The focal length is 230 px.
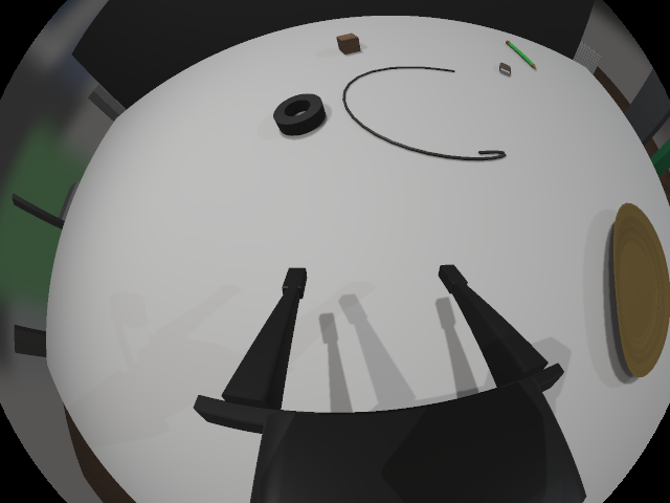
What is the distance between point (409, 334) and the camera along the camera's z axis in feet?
0.508

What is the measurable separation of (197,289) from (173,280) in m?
0.044

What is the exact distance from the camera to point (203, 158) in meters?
0.262

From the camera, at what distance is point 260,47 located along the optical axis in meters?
0.375

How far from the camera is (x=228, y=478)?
5.29 inches

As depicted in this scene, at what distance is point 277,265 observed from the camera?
0.191 metres

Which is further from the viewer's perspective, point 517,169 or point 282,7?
point 282,7

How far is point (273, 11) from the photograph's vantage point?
1.254 ft

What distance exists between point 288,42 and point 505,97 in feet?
1.471

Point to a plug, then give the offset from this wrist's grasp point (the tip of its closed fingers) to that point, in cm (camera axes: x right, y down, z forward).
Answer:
(505, 69), offset (25.3, -30.7, 8.1)

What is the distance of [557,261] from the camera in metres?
0.140

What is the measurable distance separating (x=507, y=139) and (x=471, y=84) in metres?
0.113

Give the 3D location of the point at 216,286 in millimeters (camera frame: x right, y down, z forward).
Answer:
(-114, 34, 198)

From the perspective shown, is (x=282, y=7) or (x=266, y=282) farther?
(x=282, y=7)

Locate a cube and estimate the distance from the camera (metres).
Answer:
(349, 43), 0.264 metres

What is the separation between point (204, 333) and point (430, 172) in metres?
0.263

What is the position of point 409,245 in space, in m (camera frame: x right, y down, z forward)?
(0.059, -0.005, 0.174)

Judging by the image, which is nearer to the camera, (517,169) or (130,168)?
(517,169)

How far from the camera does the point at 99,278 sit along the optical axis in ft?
0.846
